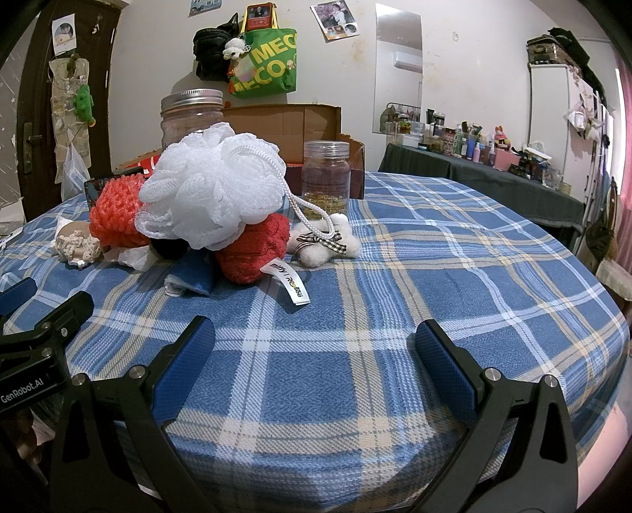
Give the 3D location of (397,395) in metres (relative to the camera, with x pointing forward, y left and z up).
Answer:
(0.081, -0.033, -0.058)

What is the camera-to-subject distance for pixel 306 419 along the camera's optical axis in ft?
0.24

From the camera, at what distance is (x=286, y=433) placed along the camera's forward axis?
68 millimetres

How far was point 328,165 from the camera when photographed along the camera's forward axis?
0.20 m

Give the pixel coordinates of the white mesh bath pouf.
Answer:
(213, 185)

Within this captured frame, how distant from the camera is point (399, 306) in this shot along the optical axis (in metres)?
0.13

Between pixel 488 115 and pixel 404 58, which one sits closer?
pixel 404 58

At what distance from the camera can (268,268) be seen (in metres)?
0.14

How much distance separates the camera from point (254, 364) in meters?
0.09

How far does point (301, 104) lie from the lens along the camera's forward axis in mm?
456

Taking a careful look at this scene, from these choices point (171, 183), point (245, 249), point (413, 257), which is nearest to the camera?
point (171, 183)

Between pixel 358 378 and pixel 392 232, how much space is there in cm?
14.6

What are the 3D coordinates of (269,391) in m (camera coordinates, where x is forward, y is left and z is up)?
(0.083, 0.017, -0.055)

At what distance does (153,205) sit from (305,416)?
0.13 meters

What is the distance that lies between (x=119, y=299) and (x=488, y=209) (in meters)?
0.45

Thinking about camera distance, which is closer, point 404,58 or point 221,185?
point 221,185

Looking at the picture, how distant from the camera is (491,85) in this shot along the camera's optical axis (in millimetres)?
1042

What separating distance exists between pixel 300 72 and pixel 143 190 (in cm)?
135.8
